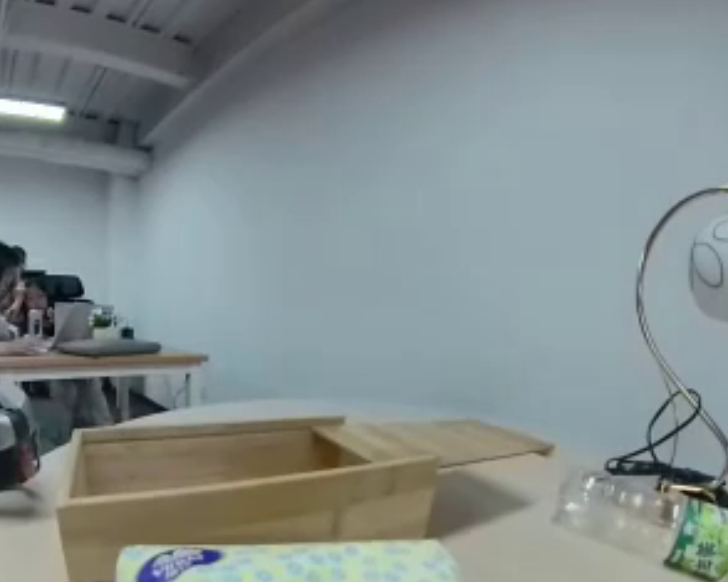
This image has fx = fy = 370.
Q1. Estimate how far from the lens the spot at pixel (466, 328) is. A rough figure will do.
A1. Approx. 1.3 metres.

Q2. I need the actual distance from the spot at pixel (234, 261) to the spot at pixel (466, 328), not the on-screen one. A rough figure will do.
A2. Approx. 1.4 metres.

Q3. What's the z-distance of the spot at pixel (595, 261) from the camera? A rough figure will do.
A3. Approx. 1.1 metres.

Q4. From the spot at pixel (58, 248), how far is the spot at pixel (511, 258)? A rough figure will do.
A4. Approx. 3.9 metres.

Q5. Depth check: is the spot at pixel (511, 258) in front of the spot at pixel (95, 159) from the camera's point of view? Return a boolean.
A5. True

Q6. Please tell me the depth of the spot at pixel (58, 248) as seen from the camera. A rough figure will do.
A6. Approx. 3.0 metres.

